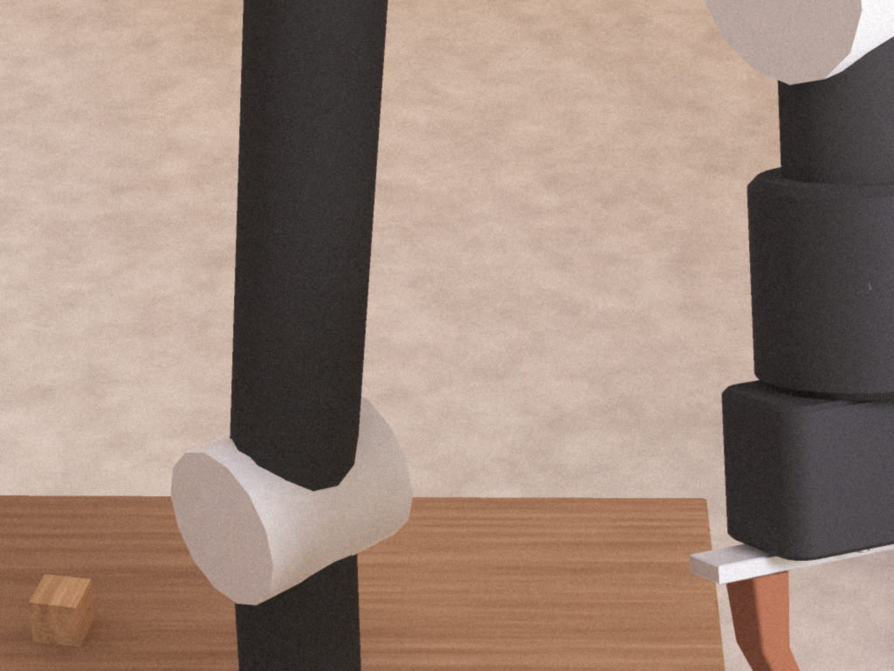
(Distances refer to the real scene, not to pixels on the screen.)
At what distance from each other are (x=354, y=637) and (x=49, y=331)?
2.019m

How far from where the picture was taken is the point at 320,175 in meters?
0.966

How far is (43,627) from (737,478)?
0.518m

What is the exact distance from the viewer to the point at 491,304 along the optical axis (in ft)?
10.257

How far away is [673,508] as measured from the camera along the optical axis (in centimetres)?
135.4

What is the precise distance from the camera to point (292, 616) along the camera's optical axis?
1.087 m

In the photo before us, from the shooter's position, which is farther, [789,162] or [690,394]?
[690,394]

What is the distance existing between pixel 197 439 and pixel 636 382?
0.493m

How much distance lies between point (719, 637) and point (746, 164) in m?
2.203

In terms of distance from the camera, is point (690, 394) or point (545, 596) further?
point (690, 394)

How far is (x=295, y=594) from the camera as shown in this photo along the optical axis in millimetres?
1082

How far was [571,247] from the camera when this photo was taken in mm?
3241

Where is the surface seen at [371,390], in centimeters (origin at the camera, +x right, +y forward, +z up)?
(-8.4, 296.7, -6.2)

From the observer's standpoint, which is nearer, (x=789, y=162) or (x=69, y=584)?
(x=789, y=162)

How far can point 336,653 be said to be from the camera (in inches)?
43.47

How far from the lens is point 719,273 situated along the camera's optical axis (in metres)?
3.183

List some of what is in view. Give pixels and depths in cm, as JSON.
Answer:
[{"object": "block", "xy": [62, 610], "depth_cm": 125.1}]

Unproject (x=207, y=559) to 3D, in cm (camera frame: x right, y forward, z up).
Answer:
(-9.7, 108.4, -9.1)
